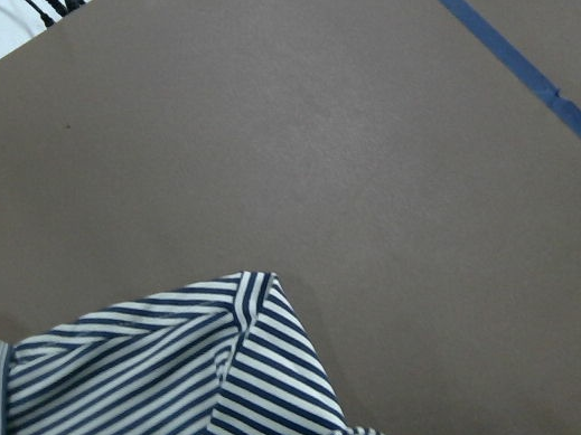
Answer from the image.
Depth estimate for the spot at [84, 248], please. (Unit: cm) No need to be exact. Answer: 27
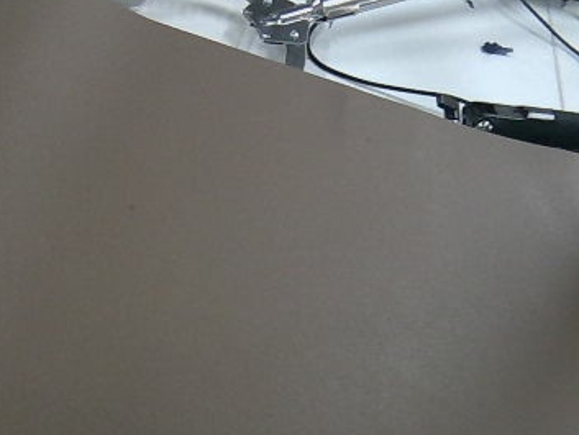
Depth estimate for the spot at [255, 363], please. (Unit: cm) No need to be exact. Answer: 27
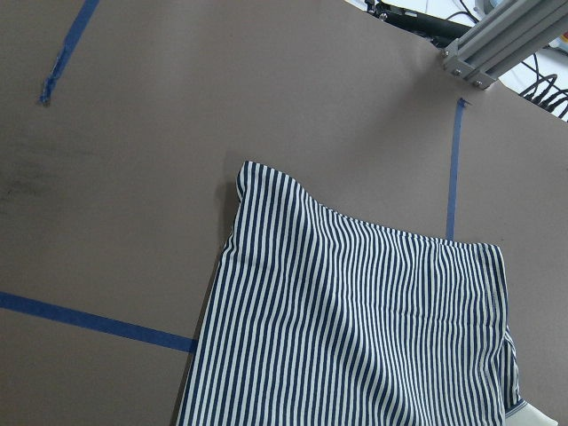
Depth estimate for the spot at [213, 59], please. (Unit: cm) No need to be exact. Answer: 39
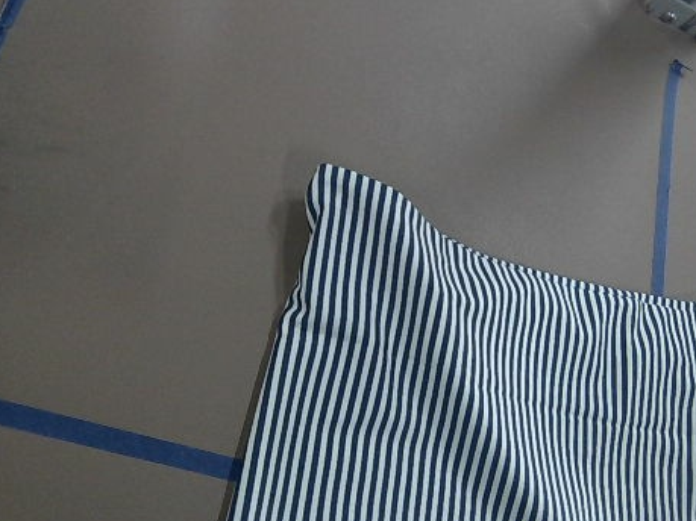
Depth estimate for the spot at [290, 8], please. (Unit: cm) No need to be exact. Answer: 40
